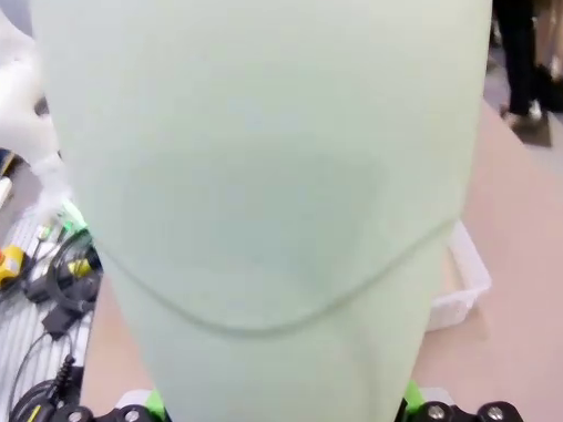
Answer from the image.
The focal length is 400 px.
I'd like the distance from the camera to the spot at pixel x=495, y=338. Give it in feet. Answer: 1.0
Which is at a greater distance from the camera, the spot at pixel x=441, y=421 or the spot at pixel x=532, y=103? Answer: spot at pixel x=532, y=103
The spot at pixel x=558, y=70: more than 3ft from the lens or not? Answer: yep
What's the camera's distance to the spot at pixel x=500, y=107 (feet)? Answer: 6.0
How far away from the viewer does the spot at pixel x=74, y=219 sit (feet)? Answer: 2.4
